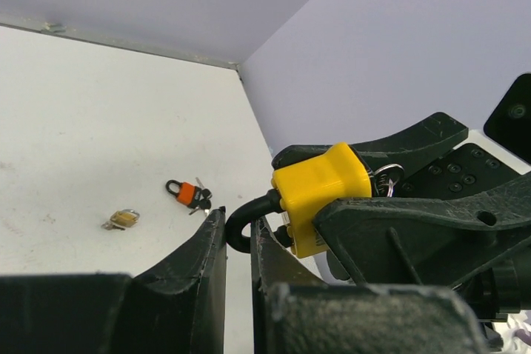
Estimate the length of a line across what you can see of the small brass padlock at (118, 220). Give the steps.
True size ≈ 6.3 cm
Edge pixels: (102, 225), (139, 215)
Size in the image = √((139 - 102)² + (225 - 215)²) = 38 px
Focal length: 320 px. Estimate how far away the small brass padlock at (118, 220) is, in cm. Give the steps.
Depth = focal length · true size / size in the image = 320 · 6.3 / 38 = 53.1 cm
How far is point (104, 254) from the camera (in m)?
0.51
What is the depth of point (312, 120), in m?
0.88
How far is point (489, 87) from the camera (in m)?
0.62
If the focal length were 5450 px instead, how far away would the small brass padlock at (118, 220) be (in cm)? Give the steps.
Depth = focal length · true size / size in the image = 5450 · 6.3 / 38 = 903.6 cm
